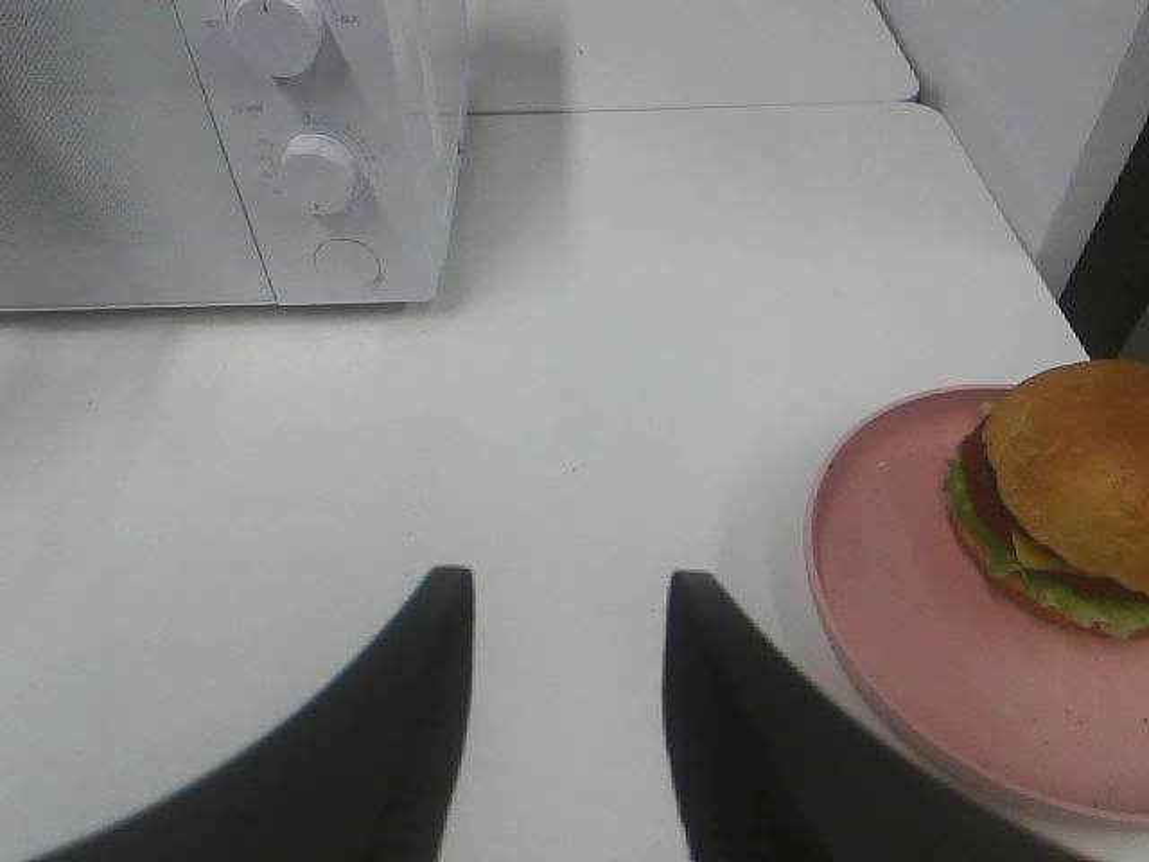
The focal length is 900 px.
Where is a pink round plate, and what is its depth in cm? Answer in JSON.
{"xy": [1027, 704], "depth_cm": 32.6}
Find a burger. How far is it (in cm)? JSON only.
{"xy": [1047, 483], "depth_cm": 31.2}
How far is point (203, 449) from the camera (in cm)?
42.1
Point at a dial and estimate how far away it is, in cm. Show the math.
Pixel: (277, 35)
Endpoints: (232, 38), (322, 38)
Apparent size = 322 - 232 = 90 px
Actual size: about 3.5 cm
Distance from the camera = focal length * actual size / apparent size = 900 * 3.5 / 90 = 35.0 cm
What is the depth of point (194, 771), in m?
0.316
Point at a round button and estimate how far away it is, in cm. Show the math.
Pixel: (349, 264)
Endpoints: (316, 266), (381, 266)
Apparent size = 381 - 316 = 65 px
Actual size: about 3.1 cm
Distance from the camera = focal length * actual size / apparent size = 900 * 3.1 / 65 = 42.9 cm
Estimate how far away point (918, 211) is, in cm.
53.0
